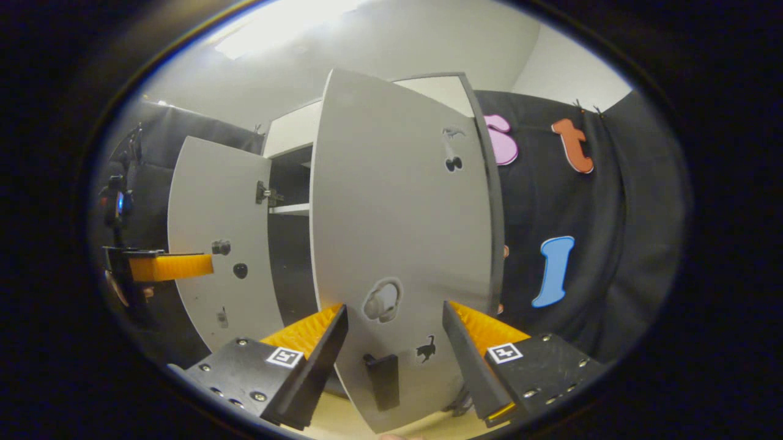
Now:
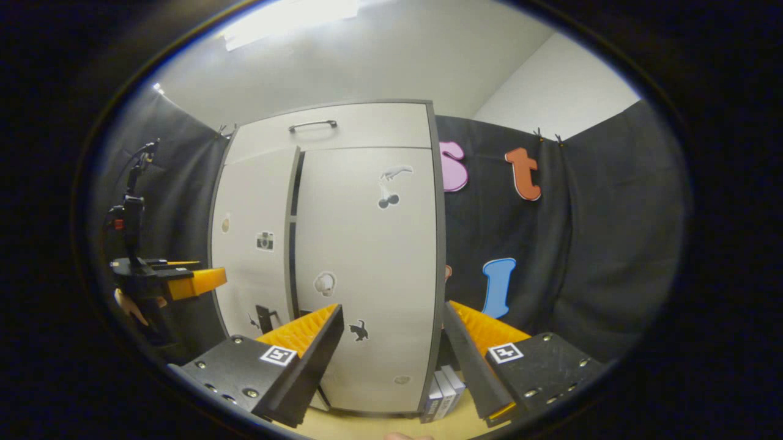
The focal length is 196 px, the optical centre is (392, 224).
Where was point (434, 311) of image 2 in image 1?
[489, 296]
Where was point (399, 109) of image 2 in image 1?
[432, 82]
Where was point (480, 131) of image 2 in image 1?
[521, 103]
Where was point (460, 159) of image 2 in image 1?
[507, 131]
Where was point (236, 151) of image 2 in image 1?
[273, 145]
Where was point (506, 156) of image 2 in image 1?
[553, 127]
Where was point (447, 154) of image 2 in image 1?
[492, 127]
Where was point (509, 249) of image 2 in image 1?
[567, 226]
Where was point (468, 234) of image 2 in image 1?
[525, 211]
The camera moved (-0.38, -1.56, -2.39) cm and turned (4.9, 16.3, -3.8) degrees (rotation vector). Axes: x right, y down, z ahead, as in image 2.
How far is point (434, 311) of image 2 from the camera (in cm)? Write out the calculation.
In image 1: (489, 296)
Lens distortion: too large to triangulate
Depth by eye ≈ 30.0 cm
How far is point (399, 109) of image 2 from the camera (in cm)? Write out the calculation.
In image 1: (432, 82)
Lens distortion: too large to triangulate
Depth by eye ≈ 37.4 cm
